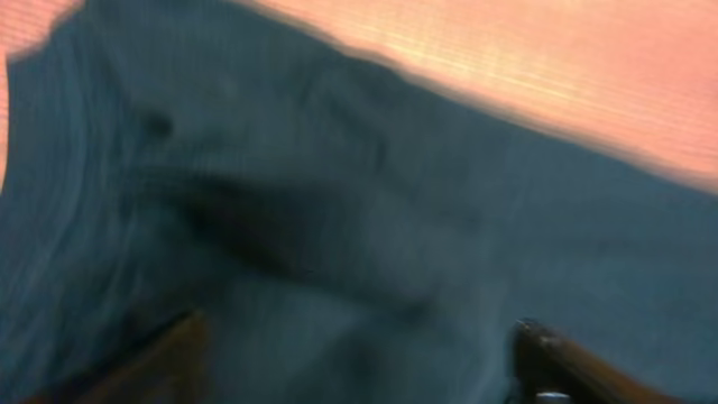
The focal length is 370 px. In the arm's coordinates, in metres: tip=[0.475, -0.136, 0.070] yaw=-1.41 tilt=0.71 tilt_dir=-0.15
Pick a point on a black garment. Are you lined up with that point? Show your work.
Black garment: pixel (438, 225)
Where the gripper would land if it went straight down: (317, 311)
Offset right in the image: about 0.060 m
Offset up in the image: about 0.042 m
Image right, in the arm's axes = (cos(yaw), sin(yaw)) = (cos(-1.41), sin(-1.41)) = (0.160, -0.987)
Image up, in the arm's axes = (-sin(yaw), cos(yaw)) = (0.987, 0.160)
Move = offset right * image right + offset up * image up = 0.060 * (0.160, -0.987) + 0.042 * (0.987, 0.160) = (0.051, -0.052) m
New position = tip + move = (0.475, -0.136) + (0.051, -0.052) = (0.526, -0.188) m
Length of the move = sqrt(0.051^2 + (-0.052)^2) = 0.073 m
Lined up (within 0.02 m)? 0.073 >= 0.02, so no
